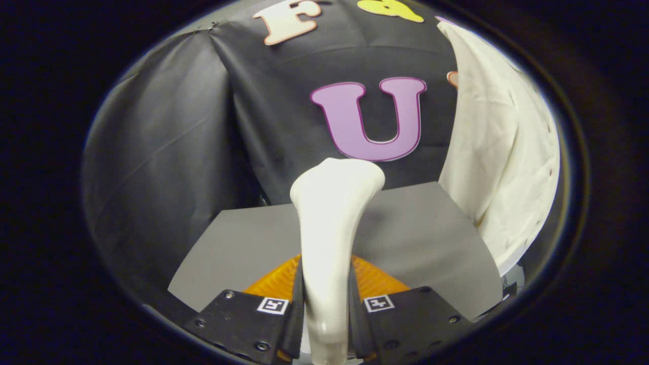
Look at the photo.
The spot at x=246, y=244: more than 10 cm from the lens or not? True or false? true
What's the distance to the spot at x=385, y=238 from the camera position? 23.3 cm
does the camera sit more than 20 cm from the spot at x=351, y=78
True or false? true
